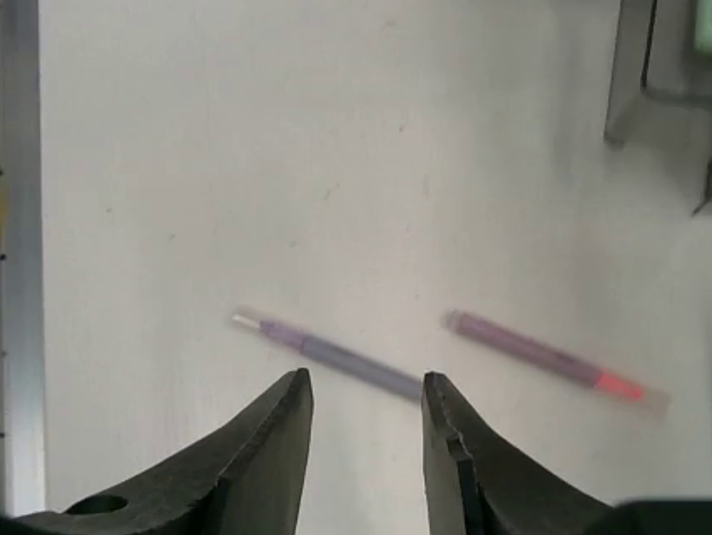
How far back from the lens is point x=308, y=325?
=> 0.343m
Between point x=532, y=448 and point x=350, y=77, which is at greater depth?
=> Point x=350, y=77
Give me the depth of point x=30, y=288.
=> 0.360m
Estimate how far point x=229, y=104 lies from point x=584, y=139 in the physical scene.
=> 0.199m
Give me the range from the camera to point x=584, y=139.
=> 0.366m
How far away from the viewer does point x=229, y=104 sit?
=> 0.378m
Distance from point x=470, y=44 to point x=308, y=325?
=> 0.187m
